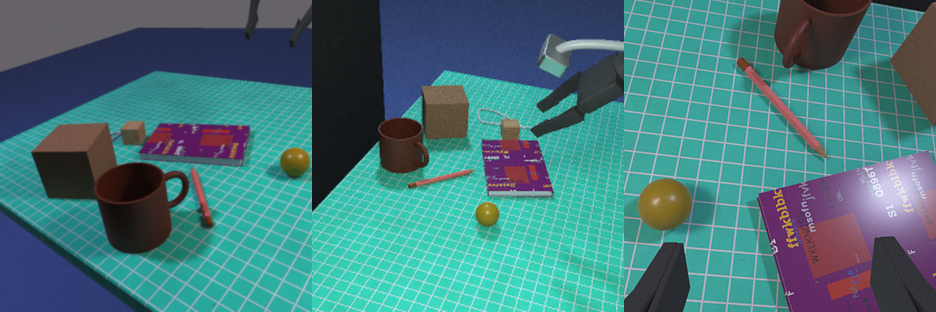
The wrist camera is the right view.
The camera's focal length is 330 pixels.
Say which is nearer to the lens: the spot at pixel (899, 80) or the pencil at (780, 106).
the pencil at (780, 106)
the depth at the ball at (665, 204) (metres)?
0.248 metres
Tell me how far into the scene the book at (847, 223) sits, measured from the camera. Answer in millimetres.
295 millimetres
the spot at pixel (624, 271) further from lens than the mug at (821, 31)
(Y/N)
N
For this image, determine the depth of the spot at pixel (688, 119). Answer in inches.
12.8 inches
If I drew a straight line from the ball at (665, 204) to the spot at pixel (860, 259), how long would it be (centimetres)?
17.0 centimetres
